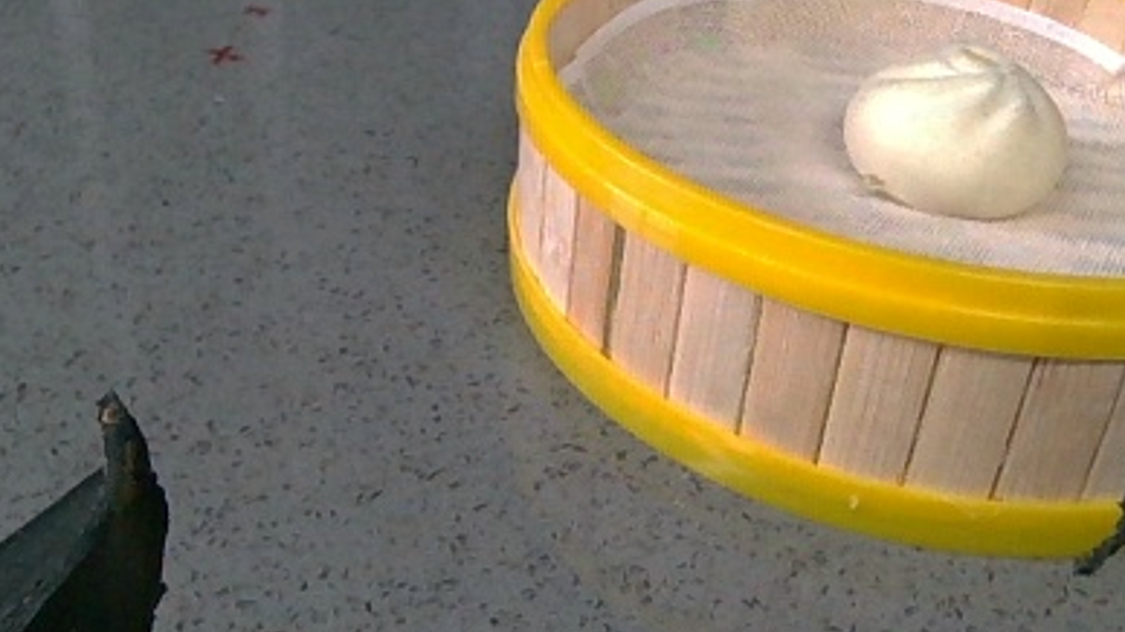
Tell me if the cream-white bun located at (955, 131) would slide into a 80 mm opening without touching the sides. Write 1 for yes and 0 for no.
1
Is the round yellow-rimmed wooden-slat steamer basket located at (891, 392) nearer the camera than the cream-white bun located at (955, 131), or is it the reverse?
Going with the round yellow-rimmed wooden-slat steamer basket.
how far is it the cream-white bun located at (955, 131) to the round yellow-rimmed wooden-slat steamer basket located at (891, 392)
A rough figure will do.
It comes to 0.10 m.
